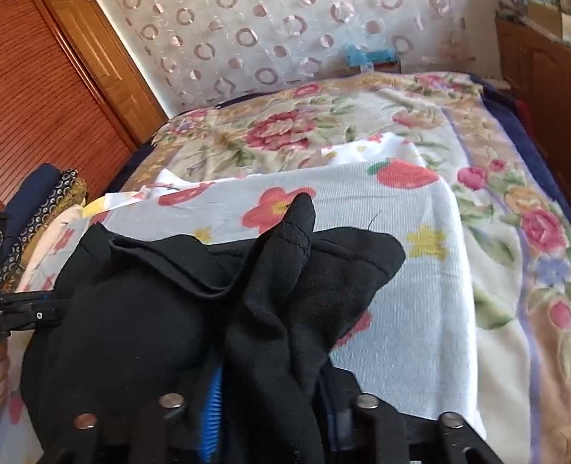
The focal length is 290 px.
The z-distance from the camera to the spot at pixel (329,33) is 1.461 m.
From the lens, the spot at pixel (283,111) is about 1.114 m away.
A string stretched from the spot at pixel (140,114) to the spot at pixel (283,111) would measure 1.377 m.
From where the picture was taken, the spot at pixel (496,251) is about 0.455 m away.
In camera coordinates, the spot at pixel (324,114) has a depth of 1.001 m.
From the viewpoint of this photo, the spot at pixel (140,114) is 1.886 m away.
In this image, the depth of the spot at pixel (53,130) is roughly 0.837 m.
The spot at pixel (329,33) and the spot at pixel (324,114) sit about 0.918 m from each other.
